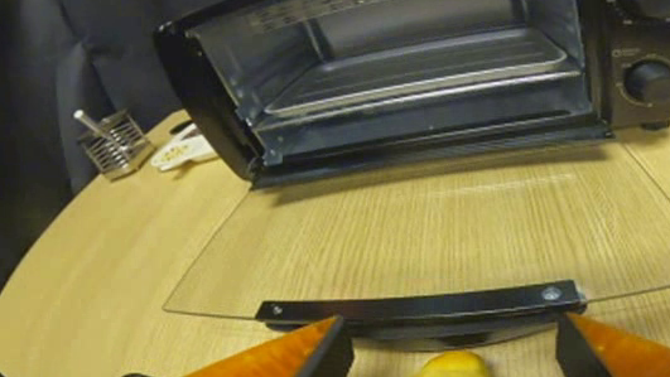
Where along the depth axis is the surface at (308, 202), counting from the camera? 31cm.
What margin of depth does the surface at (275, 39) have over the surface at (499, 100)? 8cm.
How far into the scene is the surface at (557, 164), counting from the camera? 24cm.
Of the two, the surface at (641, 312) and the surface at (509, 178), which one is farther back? The surface at (509, 178).
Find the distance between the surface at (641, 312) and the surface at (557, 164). 14cm.
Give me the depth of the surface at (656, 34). 18cm.
